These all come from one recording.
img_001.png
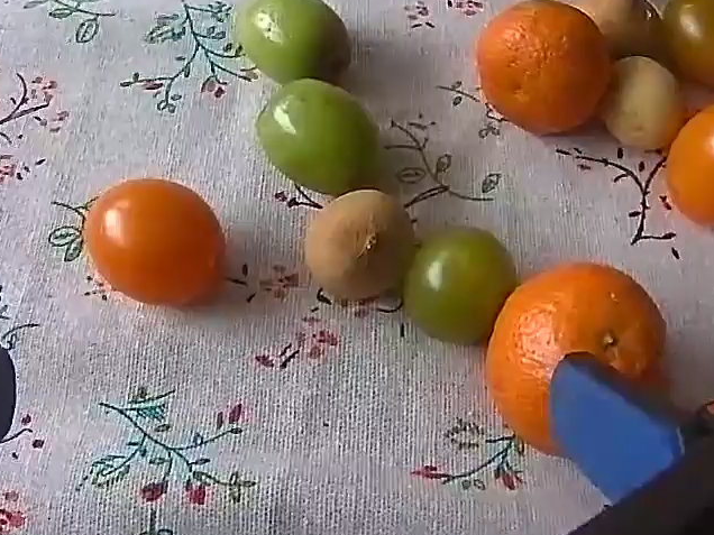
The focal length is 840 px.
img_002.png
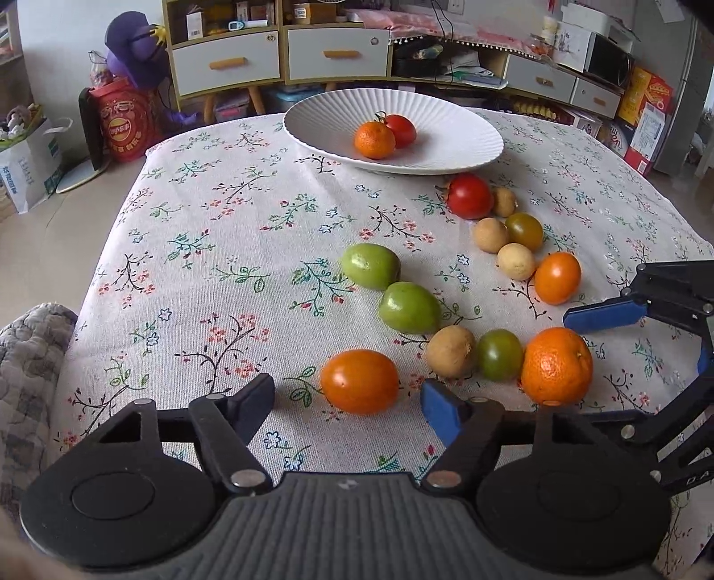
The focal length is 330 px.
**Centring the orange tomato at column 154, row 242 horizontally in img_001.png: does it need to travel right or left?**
right

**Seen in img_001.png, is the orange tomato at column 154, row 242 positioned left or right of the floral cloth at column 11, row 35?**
right

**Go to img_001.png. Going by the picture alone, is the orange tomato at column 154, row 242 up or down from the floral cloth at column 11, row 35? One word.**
down

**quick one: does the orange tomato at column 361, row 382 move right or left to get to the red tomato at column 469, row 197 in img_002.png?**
right

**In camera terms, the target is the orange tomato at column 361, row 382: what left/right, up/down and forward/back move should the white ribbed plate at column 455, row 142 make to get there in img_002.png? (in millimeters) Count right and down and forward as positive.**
(-105, +201, -160)

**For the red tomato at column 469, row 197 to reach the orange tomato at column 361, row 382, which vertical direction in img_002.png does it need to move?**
down

